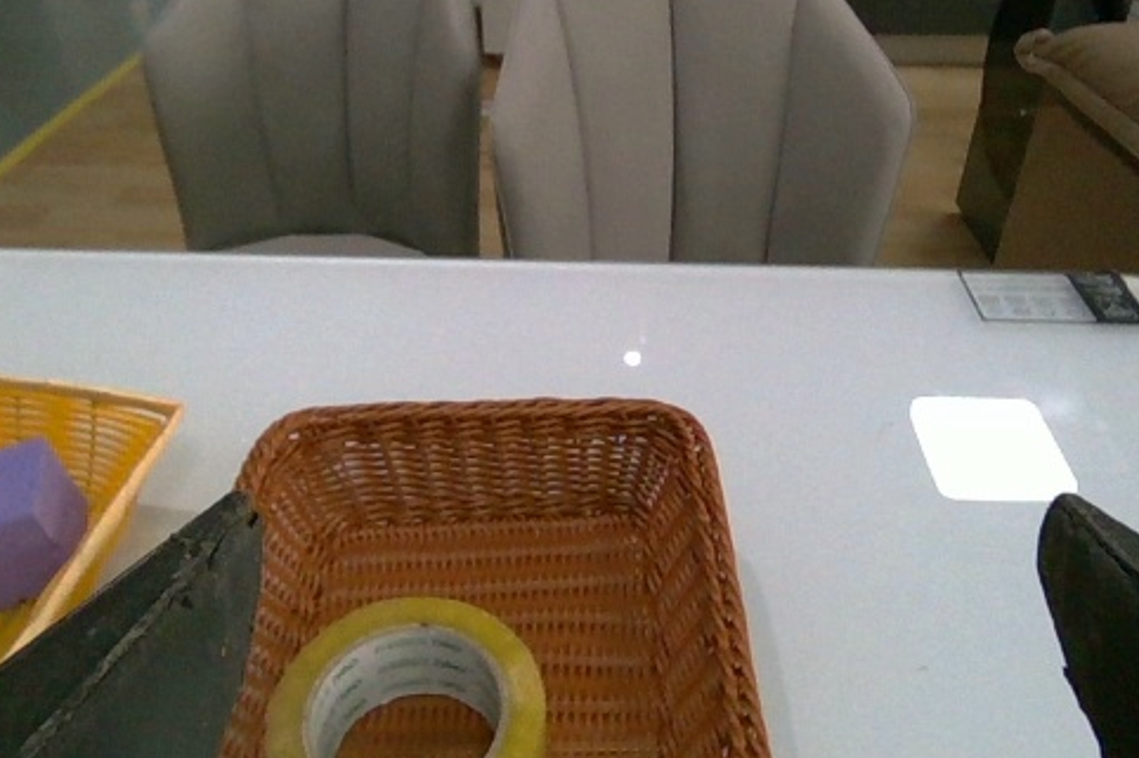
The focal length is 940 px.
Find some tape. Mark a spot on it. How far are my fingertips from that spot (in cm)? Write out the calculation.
Where the fingertips would meet: at (646, 520), depth ≈ 10.0 cm
Tape: at (412, 645), depth ≈ 41.1 cm
Forward = object depth − fingertip depth = 41.1 − 10.0 = 31.1 cm
Right of the fingertips ≈ -7.8 cm
Down from the fingertips ≈ 12.5 cm
Distance = √(forward² + right² + down²) = √(31.1² + (-7.8)² + 12.5²) = 34.4 cm
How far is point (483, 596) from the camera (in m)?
0.49
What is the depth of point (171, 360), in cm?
69.5
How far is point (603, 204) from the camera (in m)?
1.12
